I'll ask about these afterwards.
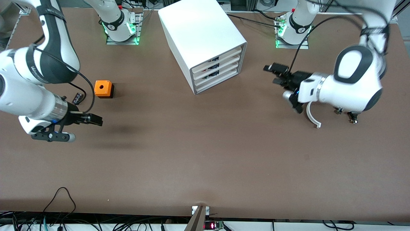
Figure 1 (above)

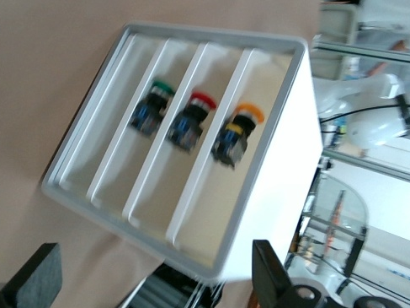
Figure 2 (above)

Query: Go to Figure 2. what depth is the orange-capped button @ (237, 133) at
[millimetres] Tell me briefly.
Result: About 390 millimeters from the camera.
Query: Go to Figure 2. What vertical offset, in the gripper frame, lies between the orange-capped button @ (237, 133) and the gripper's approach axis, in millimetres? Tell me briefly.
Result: Estimate: 32 millimeters up.
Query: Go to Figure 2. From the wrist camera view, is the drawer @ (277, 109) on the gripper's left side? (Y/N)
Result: N
